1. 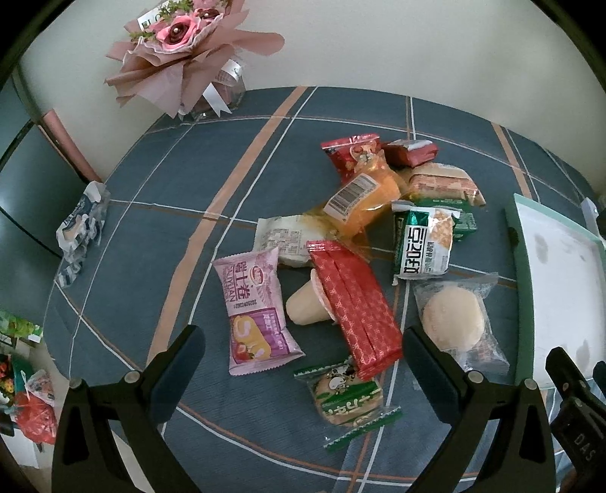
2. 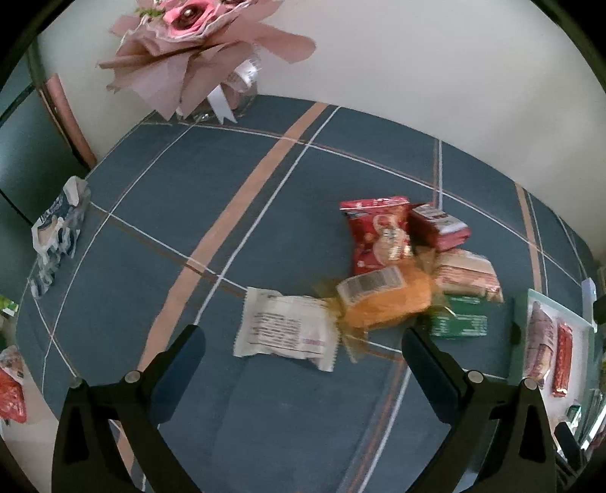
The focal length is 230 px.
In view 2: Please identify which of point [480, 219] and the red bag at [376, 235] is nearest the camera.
the red bag at [376, 235]
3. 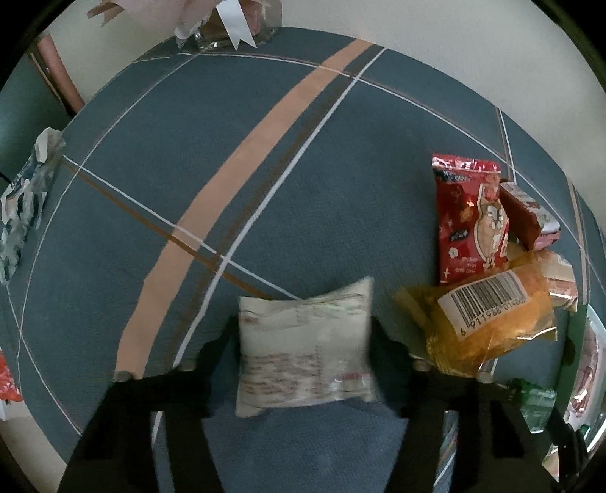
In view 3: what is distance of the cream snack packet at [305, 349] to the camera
~10 centimetres
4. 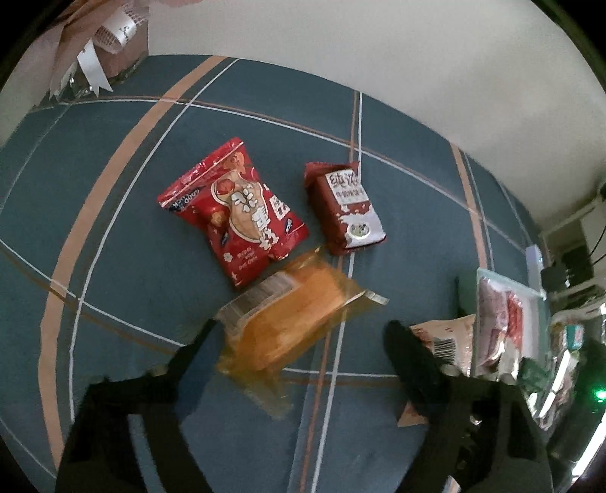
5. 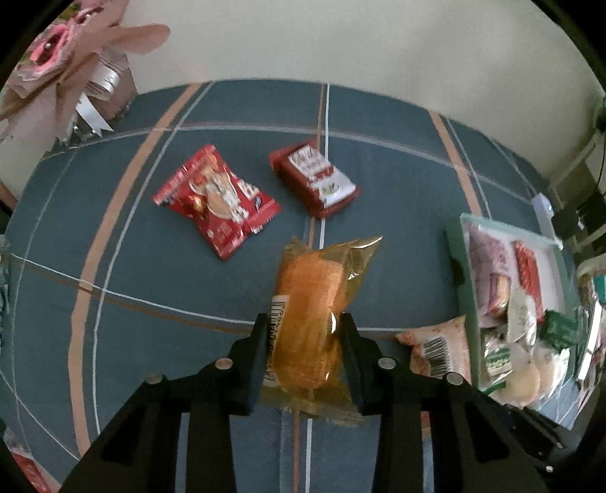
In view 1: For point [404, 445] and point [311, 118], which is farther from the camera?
point [311, 118]
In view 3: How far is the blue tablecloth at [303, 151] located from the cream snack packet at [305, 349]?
~13 centimetres
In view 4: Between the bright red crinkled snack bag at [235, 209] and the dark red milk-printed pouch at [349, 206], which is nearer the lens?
the bright red crinkled snack bag
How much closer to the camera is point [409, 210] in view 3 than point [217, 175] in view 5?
3 centimetres
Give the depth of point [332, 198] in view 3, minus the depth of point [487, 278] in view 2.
-4 centimetres
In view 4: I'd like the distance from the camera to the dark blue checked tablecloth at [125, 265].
~13 centimetres
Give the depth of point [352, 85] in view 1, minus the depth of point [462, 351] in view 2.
22 centimetres
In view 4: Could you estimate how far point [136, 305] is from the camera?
~13 centimetres
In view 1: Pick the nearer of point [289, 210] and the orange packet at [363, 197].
the orange packet at [363, 197]
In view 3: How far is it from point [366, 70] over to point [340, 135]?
~13 centimetres
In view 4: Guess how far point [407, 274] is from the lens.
~20 centimetres
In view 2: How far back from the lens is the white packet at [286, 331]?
~18 centimetres
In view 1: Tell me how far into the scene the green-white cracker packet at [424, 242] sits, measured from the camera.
~18 centimetres
